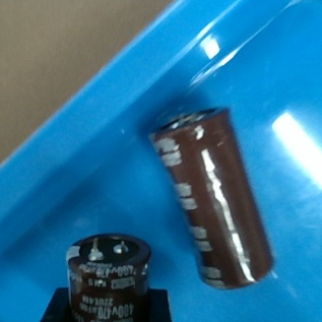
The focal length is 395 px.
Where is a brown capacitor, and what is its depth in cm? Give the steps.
Pixel: (109, 307)
Opposite edges: (71, 307), (148, 307)
Span in pixels = 148 − 71 = 77 px
Actual span ≈ 2.7 cm
Distance from the camera = focal length × actual span / span in pixels = 395 × 2.7 / 77 = 13.9 cm
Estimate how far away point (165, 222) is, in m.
0.164
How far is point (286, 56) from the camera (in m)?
0.144
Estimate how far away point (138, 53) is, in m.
0.117
